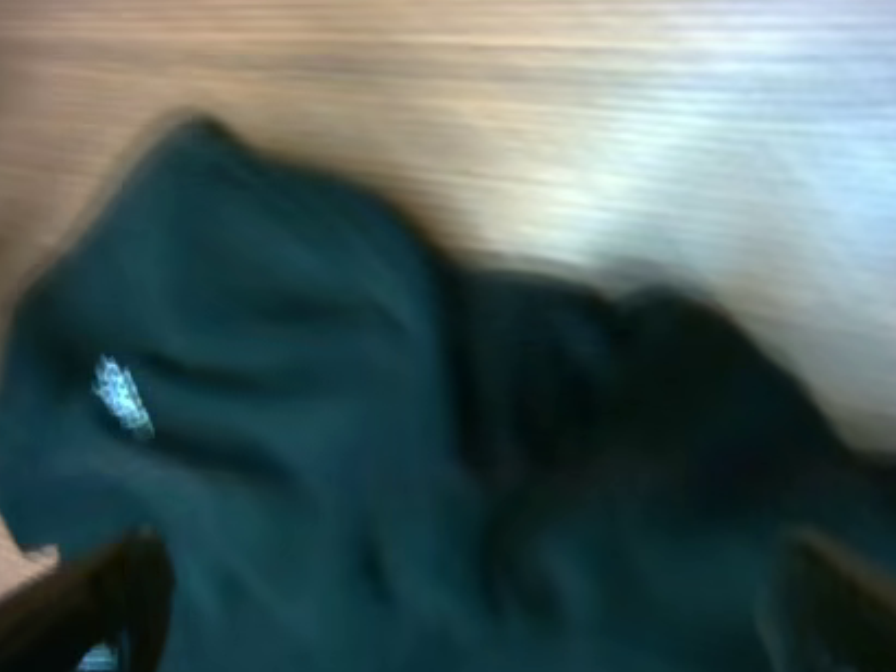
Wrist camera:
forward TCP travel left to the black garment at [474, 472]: 111 mm.
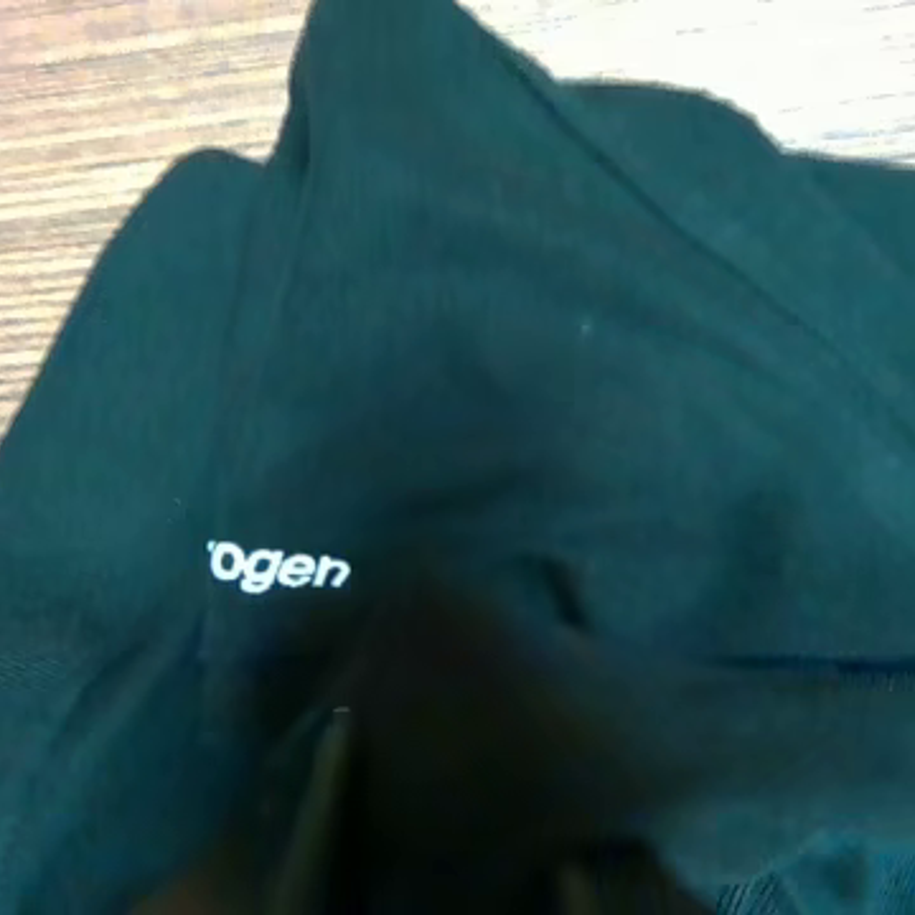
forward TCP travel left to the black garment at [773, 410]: 93 mm.
